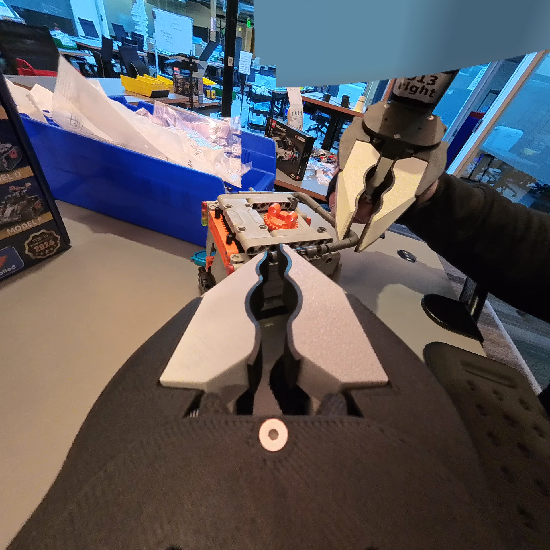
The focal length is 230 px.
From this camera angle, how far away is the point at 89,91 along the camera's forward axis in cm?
21.3

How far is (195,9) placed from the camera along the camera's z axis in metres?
4.912

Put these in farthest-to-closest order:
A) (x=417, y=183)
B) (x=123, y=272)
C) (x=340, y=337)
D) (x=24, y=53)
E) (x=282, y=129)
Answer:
(x=24, y=53) → (x=282, y=129) → (x=123, y=272) → (x=417, y=183) → (x=340, y=337)

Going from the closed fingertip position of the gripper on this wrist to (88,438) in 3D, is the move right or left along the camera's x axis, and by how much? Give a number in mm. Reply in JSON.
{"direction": "left", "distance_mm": 42}

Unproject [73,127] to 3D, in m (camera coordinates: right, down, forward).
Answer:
(-0.209, -0.153, 0.239)

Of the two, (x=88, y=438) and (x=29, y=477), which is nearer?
(x=88, y=438)

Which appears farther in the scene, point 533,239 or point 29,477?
point 533,239

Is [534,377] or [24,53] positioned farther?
[24,53]

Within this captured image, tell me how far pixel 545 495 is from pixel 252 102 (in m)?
5.476

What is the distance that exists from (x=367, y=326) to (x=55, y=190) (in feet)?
1.343

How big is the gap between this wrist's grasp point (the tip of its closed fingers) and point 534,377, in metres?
2.297

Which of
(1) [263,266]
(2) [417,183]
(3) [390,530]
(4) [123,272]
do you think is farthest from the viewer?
(4) [123,272]

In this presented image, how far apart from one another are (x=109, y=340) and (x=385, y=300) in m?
0.303

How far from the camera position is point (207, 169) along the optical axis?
0.269m

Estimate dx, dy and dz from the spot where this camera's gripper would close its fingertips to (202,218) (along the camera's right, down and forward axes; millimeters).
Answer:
(-62, -33, 47)

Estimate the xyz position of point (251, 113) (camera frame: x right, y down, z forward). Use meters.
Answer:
(-0.466, -3.269, 4.665)

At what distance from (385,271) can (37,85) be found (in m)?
0.477

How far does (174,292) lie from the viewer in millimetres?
242

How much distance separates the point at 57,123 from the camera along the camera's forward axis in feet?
0.822

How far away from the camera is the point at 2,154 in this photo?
0.175 m

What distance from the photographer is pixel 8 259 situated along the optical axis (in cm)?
20.6

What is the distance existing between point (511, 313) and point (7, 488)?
115.22 inches

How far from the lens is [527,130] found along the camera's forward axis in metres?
2.781

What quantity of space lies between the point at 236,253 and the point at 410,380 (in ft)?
0.399

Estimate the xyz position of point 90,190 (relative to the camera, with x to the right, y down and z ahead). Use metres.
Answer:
(-0.228, -0.104, 0.285)

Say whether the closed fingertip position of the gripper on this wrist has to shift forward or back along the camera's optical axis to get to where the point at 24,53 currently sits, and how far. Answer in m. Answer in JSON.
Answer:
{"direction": "forward", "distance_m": 1.779}

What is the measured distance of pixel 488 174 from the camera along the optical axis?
3361 millimetres
